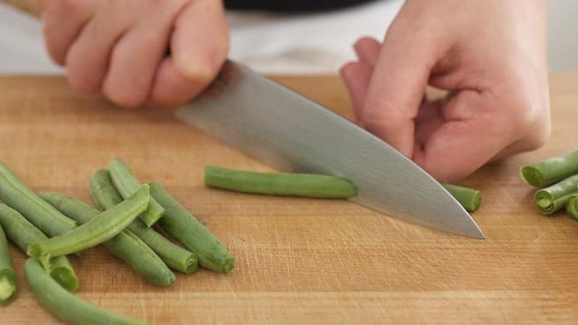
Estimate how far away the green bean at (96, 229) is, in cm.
45.2
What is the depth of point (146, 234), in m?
0.46
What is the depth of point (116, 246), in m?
0.45
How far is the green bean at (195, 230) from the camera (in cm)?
47.2
